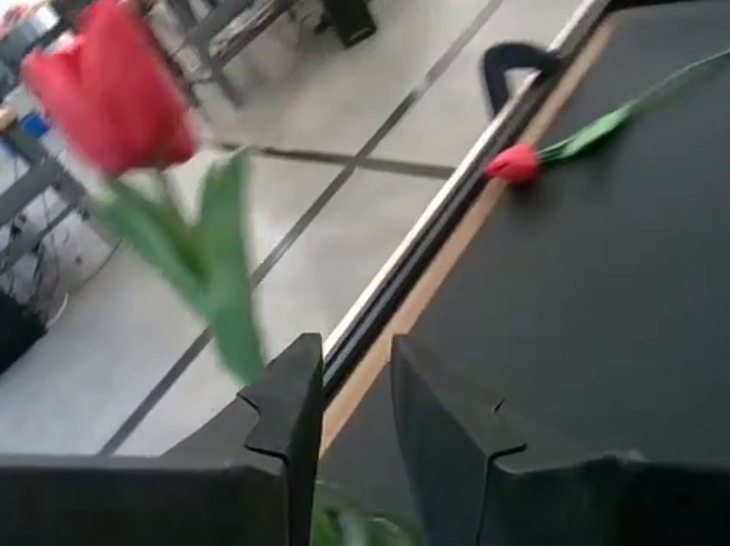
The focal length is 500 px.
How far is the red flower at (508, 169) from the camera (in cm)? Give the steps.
Actual span ~ 4.2 cm
Edges: (492, 178), (536, 156)
Span in the image = sqrt((536 - 492)**2 + (178 - 156)**2) = 49 px
Distance = focal length * actual span / span in the image = 500 * 4.2 / 49 = 42.9 cm
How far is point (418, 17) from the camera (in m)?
3.050
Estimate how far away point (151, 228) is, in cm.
16.0
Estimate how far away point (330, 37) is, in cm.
352.3
